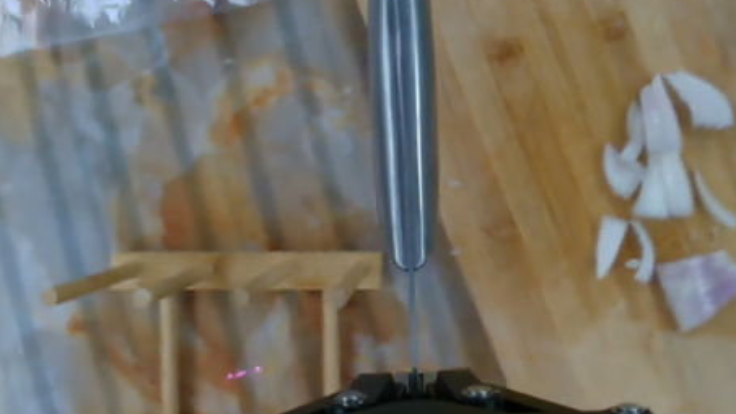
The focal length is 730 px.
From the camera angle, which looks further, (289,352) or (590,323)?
(289,352)

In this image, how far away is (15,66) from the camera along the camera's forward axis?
1.518 ft

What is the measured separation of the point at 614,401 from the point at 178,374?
0.844 ft

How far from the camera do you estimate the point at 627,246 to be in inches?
16.02

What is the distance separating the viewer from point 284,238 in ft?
1.469

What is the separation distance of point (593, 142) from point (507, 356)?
13.1 cm

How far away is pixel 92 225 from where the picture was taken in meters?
0.461

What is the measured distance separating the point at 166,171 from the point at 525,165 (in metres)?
0.214

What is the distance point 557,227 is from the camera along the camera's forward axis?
41.2cm

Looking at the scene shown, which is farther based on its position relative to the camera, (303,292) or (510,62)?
(303,292)

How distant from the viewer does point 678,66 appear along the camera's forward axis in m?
0.402

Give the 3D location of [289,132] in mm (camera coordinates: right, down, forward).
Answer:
(-47, -45, 446)

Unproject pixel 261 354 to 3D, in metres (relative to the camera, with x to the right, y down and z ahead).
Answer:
(-0.064, 0.088, 0.451)

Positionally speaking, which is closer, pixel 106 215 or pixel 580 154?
pixel 580 154

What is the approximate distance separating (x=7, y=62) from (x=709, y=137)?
417 mm

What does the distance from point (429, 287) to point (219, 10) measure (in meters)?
0.208

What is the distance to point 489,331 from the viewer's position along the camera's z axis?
16.53 inches

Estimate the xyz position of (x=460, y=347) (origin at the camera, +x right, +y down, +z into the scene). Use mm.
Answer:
(55, 84, 437)

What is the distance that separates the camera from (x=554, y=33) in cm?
41.0

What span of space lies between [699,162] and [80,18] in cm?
37.3

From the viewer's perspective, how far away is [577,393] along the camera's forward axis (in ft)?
1.361
